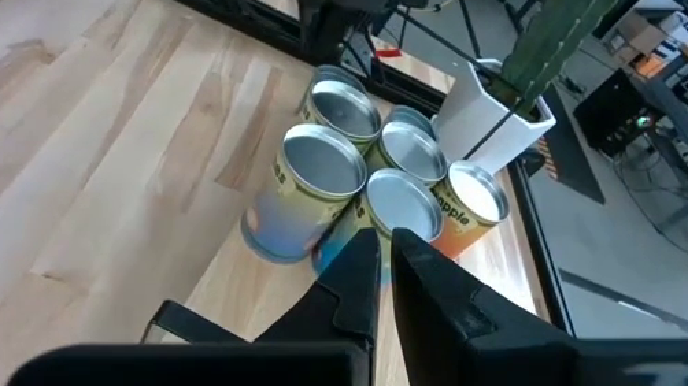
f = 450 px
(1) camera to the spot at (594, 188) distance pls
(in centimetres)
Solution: 285.3 centimetres
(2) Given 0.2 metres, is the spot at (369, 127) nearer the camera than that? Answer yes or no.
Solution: no
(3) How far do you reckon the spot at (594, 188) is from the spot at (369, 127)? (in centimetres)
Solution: 294.9 centimetres
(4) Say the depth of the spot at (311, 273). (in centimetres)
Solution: 37.4 centimetres
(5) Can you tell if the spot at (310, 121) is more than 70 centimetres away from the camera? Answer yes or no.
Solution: no
